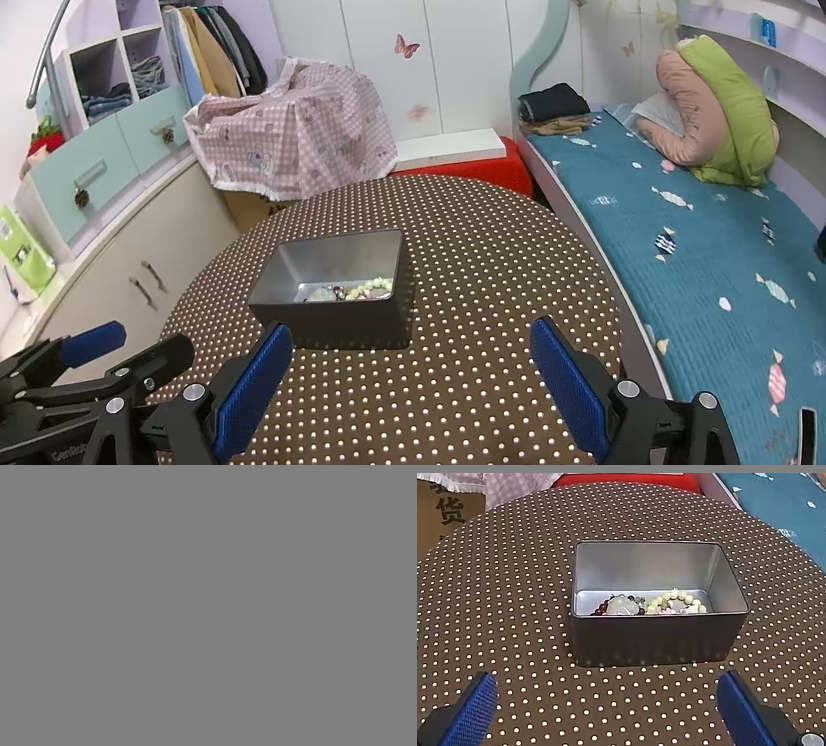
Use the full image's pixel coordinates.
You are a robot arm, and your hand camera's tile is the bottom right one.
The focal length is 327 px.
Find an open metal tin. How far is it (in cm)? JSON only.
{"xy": [656, 639], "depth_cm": 26.2}
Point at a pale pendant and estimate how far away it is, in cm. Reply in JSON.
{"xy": [621, 606], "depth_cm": 31.8}
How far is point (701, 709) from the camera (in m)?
0.259
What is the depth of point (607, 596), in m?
0.347
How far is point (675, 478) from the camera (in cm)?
140.3
